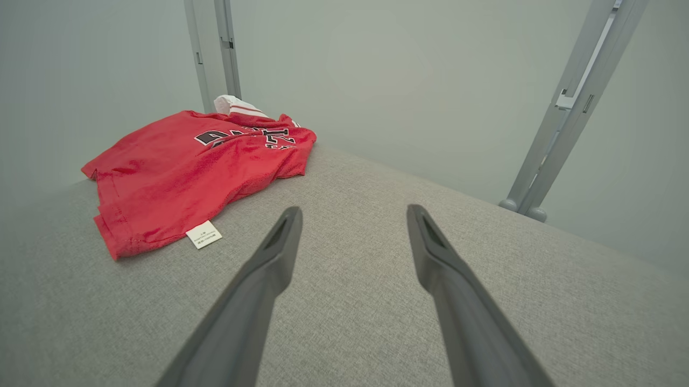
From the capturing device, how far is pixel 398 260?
0.262m

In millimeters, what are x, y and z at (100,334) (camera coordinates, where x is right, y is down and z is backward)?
(-189, 110, -198)

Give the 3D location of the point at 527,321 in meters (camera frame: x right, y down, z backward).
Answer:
(0.151, 0.105, -0.214)

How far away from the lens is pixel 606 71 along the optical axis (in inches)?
18.10

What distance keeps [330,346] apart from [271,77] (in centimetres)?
89.3

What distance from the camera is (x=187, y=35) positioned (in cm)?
81.2

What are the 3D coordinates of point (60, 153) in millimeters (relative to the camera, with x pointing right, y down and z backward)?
(-738, -103, -658)

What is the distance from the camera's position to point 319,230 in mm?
292

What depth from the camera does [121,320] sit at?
20.6cm

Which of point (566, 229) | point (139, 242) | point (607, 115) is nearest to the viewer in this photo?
point (139, 242)

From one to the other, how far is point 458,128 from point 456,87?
95 millimetres

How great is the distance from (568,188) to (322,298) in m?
0.625

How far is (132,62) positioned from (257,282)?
947 mm

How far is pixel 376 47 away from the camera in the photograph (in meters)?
0.665

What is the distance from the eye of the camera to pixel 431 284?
0.268 feet

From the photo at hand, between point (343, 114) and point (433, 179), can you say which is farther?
point (343, 114)

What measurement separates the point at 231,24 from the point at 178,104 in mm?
324

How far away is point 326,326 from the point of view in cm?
20.3

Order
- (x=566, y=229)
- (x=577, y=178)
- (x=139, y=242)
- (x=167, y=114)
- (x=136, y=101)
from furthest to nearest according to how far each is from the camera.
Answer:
(x=167, y=114), (x=136, y=101), (x=566, y=229), (x=577, y=178), (x=139, y=242)

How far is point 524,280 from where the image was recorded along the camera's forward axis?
9.87 inches

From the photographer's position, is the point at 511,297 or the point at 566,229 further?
the point at 566,229

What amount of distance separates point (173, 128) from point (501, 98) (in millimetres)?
638

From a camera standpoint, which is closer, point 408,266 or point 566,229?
point 408,266
